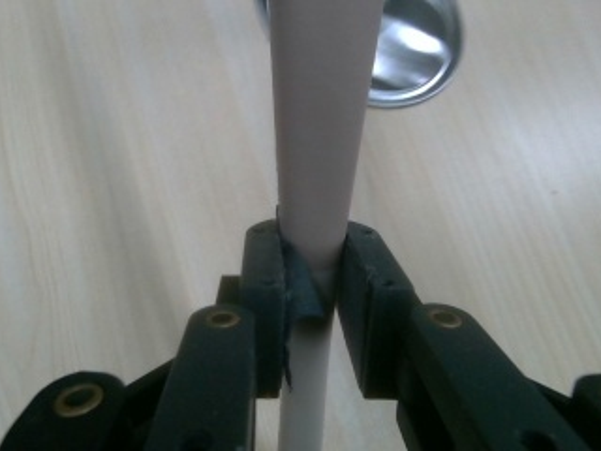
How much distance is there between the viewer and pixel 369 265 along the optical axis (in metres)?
0.082

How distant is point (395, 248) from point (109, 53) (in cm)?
19.5

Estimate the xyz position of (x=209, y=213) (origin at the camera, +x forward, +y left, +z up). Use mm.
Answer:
(213, 48, 6)

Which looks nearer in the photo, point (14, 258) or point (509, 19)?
point (14, 258)

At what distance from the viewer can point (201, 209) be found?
0.695 ft

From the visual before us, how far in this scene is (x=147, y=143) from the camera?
211 millimetres

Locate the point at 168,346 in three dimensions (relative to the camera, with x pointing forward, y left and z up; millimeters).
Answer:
(191, 63, -58)

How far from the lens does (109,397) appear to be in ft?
0.183

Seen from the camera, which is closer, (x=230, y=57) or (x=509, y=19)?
(x=230, y=57)

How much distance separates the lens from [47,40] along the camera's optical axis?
0.206 metres

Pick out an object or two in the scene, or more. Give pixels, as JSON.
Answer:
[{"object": "handle", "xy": [323, 121]}]

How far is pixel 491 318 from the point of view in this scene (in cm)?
25.3

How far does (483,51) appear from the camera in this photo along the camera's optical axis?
30.8 cm

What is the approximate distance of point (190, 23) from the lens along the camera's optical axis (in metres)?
0.236

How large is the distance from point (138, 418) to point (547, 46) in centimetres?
38.8

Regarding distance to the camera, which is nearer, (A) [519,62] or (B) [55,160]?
(B) [55,160]

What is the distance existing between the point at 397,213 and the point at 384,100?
74mm
